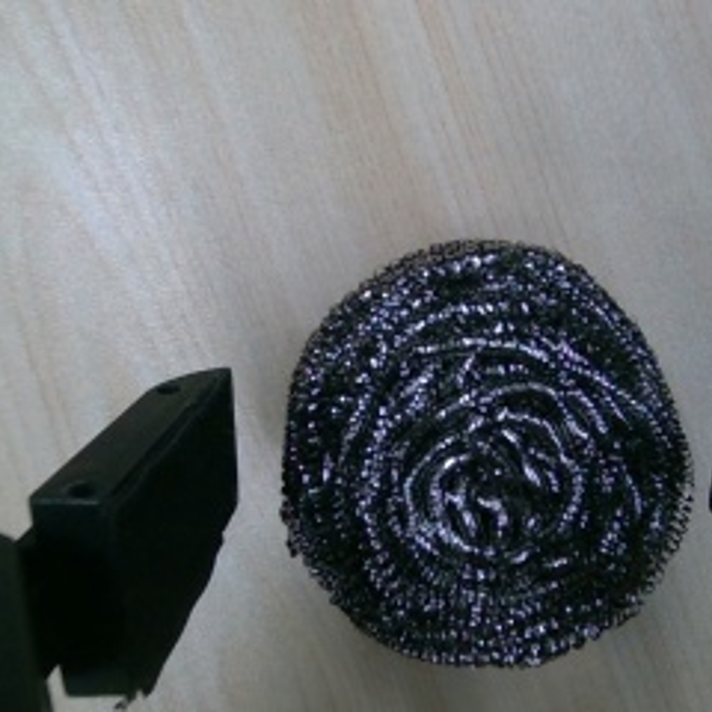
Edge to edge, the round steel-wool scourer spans 0.055 m.
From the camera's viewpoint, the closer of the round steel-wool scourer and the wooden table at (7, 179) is the round steel-wool scourer.
